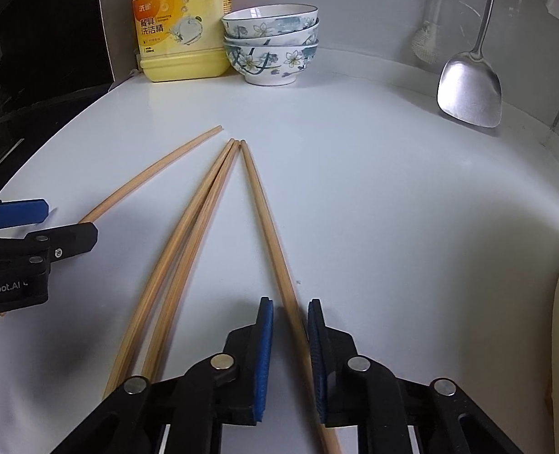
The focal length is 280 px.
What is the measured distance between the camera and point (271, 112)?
0.27 metres

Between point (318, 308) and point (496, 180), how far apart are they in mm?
240

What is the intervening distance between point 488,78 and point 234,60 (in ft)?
1.04

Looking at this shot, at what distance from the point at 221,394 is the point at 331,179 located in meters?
0.16

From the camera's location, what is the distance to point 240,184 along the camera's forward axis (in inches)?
7.50

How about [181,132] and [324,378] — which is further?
[181,132]

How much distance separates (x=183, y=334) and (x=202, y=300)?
0.066ft

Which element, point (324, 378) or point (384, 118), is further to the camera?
point (384, 118)

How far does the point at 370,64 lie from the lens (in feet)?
1.13

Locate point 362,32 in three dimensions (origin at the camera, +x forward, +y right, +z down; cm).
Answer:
(31.6, 11.5, -28.1)

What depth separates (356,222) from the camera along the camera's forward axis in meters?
0.17

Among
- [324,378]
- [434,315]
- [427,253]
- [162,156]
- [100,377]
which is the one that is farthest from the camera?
[162,156]

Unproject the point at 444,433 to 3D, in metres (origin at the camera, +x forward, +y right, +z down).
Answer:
(0.045, 0.039, 0.049)

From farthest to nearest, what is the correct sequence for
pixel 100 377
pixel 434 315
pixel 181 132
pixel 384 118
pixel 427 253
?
pixel 384 118, pixel 181 132, pixel 427 253, pixel 434 315, pixel 100 377

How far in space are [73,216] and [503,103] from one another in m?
0.56

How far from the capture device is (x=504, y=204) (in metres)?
0.19

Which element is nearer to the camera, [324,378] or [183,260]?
[324,378]

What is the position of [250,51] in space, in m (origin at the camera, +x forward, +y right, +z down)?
(0.268, -0.033, -0.198)

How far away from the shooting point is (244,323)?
0.12 metres

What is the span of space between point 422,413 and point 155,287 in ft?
0.42

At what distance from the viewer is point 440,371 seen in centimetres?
10.6

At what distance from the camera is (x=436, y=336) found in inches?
4.66

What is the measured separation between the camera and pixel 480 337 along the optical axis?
115 mm
